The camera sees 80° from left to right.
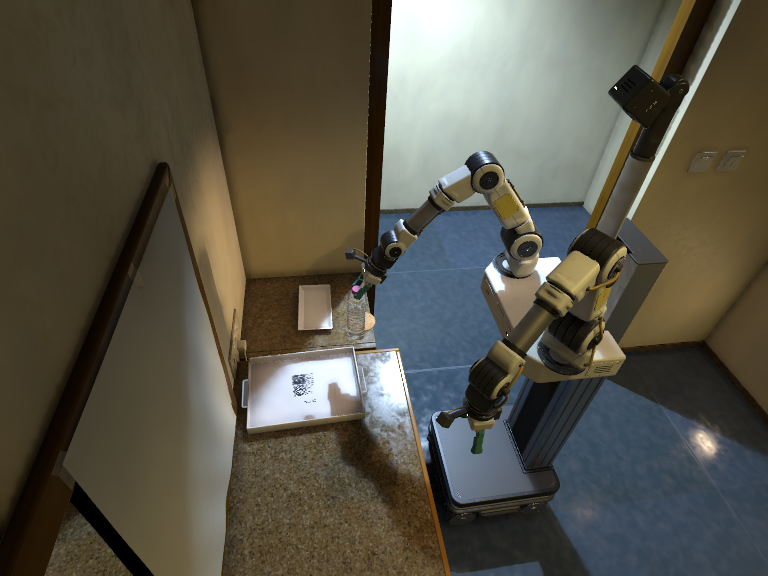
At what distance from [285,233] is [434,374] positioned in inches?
46.00

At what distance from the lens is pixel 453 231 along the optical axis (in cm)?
342.7

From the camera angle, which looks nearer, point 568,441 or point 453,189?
point 453,189

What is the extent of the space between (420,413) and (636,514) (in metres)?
1.011

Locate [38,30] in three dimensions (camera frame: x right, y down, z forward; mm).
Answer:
(-363, -271, 484)

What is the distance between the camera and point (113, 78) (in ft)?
2.200

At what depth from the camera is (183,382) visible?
32.91 inches

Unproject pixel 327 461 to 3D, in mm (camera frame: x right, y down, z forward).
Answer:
(-156, 480, 1274)

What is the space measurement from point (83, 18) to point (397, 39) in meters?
2.462

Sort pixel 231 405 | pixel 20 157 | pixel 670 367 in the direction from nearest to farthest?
pixel 20 157 → pixel 231 405 → pixel 670 367

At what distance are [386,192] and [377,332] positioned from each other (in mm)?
1243

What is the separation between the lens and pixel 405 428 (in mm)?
1362

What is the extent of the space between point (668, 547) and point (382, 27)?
7.340 feet

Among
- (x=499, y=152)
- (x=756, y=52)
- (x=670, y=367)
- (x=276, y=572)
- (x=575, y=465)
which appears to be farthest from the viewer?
(x=499, y=152)

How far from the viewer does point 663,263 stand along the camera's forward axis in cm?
113.3

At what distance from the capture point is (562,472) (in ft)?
6.852

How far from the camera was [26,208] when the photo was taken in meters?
0.444

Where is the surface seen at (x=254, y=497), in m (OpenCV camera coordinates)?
(-0.335, 0.542, 1.192)

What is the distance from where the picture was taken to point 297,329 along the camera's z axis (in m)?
1.669

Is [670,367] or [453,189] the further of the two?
[670,367]

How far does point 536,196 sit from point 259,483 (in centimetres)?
315.0

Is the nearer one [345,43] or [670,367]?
[345,43]

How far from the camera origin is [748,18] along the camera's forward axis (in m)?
1.455
